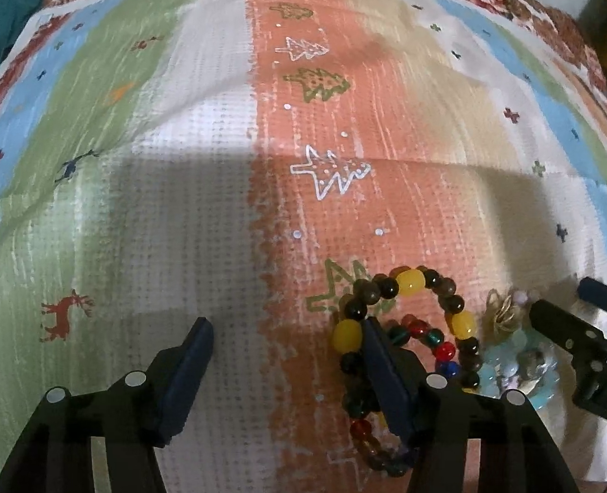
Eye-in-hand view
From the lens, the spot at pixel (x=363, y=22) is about 23.1 centimetres away.
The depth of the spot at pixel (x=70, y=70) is 17.1 centimetres.
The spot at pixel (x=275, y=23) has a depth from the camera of 20.7 centimetres.
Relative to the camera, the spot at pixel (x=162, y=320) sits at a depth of 11.1 centimetres.
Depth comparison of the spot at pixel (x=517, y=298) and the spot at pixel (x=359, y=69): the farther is the spot at pixel (x=359, y=69).
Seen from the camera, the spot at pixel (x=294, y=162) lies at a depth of 14.8 centimetres.
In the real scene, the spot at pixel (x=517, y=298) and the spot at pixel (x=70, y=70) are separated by 40.0 centimetres, point to point.
